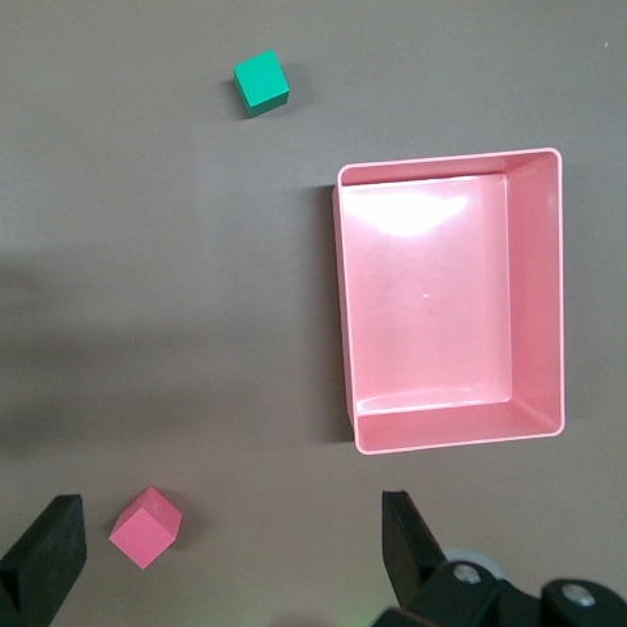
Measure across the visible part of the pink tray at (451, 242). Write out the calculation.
True size ≈ 25.2 cm
Edges: (340, 309), (562, 294)
Apparent size = √((562 − 340)² + (309 − 294)²) = 223 px
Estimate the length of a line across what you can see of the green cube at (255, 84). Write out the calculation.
True size ≈ 5.1 cm
Edges: (240, 91), (283, 74)
Apparent size = √((283 − 240)² + (91 − 74)²) = 46 px
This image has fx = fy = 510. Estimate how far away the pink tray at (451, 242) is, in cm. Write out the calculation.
Depth = focal length × true size ÷ apparent size = 510 × 25.2 ÷ 223 = 57.6 cm
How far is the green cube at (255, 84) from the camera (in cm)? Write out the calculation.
Depth = focal length × true size ÷ apparent size = 510 × 5.1 ÷ 46 = 56.5 cm
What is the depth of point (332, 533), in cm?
69.4
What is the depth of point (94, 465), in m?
0.673
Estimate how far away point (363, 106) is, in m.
0.617
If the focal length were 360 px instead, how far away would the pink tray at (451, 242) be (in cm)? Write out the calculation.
Depth = focal length × true size ÷ apparent size = 360 × 25.2 ÷ 223 = 40.7 cm
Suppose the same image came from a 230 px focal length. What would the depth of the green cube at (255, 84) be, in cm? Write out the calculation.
Depth = focal length × true size ÷ apparent size = 230 × 5.1 ÷ 46 = 25.5 cm
